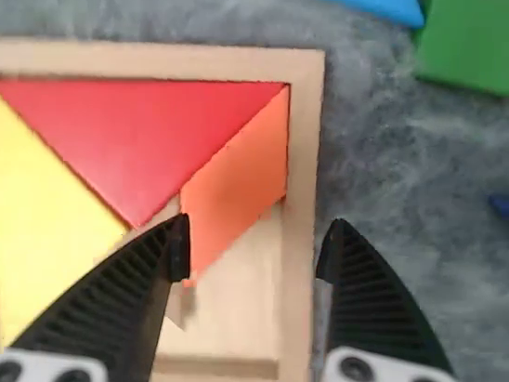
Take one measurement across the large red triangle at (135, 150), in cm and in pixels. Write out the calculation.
Real span ~ 4.8 cm
Endpoints: (134, 225), (137, 81)
Apparent span = sqrt((137 - 134)**2 + (225 - 81)**2) = 144 px
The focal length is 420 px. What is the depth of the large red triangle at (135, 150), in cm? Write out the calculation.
Distance from the camera = focal length * real span / apparent span = 420 * 4.8 / 144 = 14.0 cm
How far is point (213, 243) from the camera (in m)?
0.141
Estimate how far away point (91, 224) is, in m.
0.143
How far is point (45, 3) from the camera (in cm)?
14.1
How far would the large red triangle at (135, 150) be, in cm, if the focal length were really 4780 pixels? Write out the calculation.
Distance from the camera = focal length * real span / apparent span = 4780 * 4.8 / 144 = 159.3 cm
